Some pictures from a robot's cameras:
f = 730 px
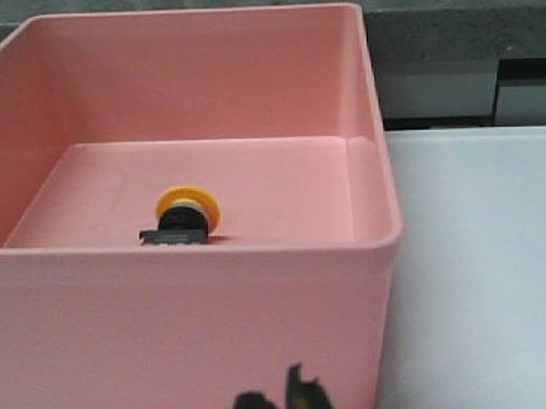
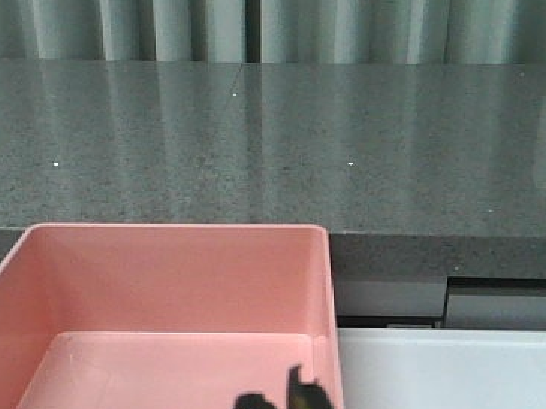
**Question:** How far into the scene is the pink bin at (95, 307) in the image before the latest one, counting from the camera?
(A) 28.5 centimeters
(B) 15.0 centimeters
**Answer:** (A)

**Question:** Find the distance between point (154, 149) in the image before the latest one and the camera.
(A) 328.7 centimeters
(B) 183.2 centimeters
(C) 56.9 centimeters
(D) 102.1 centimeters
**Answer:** (C)

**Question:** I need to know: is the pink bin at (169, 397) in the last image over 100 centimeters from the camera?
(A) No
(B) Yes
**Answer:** (A)

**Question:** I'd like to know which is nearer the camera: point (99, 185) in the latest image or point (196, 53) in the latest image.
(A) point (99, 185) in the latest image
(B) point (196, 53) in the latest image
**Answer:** (A)

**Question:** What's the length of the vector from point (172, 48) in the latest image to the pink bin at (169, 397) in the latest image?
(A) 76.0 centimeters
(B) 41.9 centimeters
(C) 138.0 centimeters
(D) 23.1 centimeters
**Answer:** (A)

